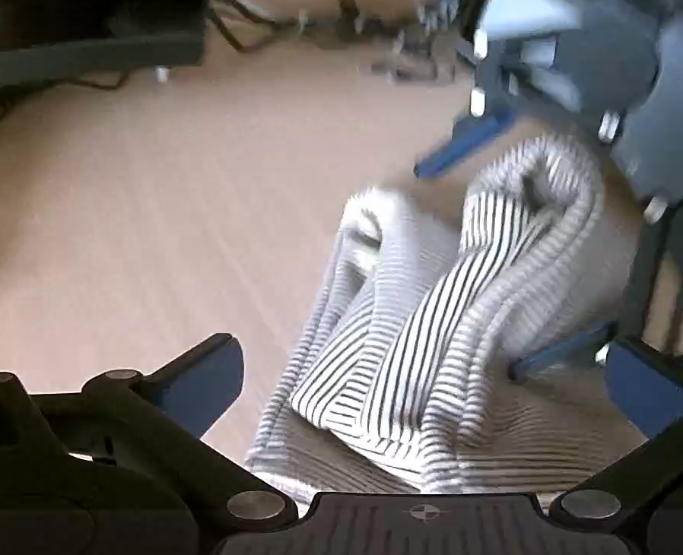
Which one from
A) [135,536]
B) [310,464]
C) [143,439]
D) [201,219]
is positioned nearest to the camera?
[135,536]

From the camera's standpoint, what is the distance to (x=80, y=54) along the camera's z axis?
26.7cm

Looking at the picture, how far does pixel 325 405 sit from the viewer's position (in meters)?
0.263

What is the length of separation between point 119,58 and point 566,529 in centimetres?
30.4

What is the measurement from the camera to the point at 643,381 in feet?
0.354

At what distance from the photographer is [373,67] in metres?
0.560

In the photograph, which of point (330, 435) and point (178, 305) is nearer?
point (330, 435)

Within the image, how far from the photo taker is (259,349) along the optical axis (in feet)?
0.986

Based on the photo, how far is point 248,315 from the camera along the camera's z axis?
1.035 feet

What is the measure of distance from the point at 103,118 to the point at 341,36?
0.945 feet

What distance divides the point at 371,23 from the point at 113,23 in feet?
1.245

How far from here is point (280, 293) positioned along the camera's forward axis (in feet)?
1.086

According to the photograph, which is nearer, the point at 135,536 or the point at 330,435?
the point at 135,536

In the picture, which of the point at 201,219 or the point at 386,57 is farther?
the point at 386,57

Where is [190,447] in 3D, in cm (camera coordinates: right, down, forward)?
(-2.2, 2.5, 8.0)

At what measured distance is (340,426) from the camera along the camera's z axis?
0.838 ft

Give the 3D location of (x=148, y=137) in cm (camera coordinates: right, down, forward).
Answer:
(-14.3, -9.8, 40.0)

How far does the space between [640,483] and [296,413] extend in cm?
21.6

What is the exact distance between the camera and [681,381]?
95mm

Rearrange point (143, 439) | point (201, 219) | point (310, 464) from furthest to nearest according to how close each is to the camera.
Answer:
point (201, 219)
point (310, 464)
point (143, 439)

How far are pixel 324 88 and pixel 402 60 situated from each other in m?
0.132

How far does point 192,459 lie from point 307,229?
0.994 ft

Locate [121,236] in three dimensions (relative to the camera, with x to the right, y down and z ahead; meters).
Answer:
(-0.132, -0.021, 0.330)
